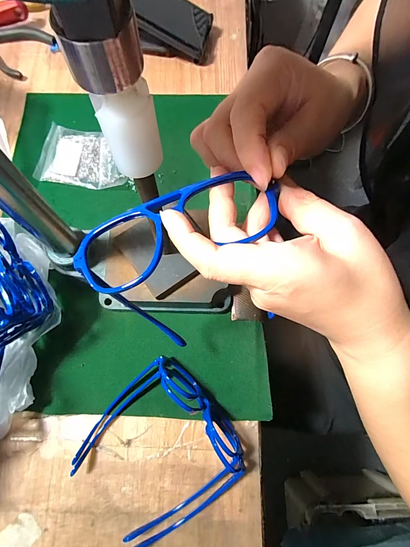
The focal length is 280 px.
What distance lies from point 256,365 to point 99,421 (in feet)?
0.574

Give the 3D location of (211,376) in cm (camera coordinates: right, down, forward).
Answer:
(0.7, 11.4, 29.1)

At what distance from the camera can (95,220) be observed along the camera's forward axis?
1.164 ft

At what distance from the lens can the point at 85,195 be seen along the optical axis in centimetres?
36.1

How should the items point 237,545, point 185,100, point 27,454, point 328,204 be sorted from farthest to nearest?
point 185,100 > point 27,454 > point 237,545 > point 328,204

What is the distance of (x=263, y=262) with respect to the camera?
0.130 m

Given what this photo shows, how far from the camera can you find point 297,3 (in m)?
1.192

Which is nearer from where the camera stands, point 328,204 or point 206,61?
point 328,204

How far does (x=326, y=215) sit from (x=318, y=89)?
0.259 feet

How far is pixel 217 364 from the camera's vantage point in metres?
0.295

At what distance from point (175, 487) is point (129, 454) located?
5.6 centimetres

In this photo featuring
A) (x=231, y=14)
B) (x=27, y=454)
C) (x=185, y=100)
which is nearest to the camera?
(x=27, y=454)

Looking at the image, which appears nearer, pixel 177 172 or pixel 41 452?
pixel 41 452

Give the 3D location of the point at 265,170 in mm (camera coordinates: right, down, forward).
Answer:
(31, -51, 151)

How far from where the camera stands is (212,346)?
0.301m

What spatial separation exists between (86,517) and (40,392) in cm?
13.2

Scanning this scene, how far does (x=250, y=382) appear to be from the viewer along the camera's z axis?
0.286m

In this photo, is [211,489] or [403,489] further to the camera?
[211,489]

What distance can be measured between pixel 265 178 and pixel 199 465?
0.879 ft

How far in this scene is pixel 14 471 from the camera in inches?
9.94

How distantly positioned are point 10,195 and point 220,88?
33.5 centimetres

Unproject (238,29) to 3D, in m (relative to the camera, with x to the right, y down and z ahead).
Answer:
(0.049, -0.354, 0.462)

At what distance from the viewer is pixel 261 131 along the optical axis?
0.489ft
